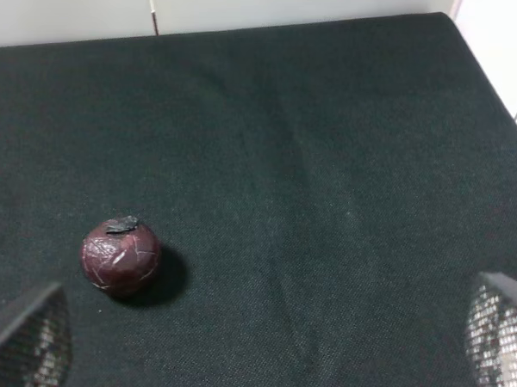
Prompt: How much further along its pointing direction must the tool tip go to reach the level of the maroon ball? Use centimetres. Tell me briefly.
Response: Approx. 23.3 cm.

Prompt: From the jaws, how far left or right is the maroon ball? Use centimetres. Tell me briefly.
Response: Around 9.9 cm to the left.

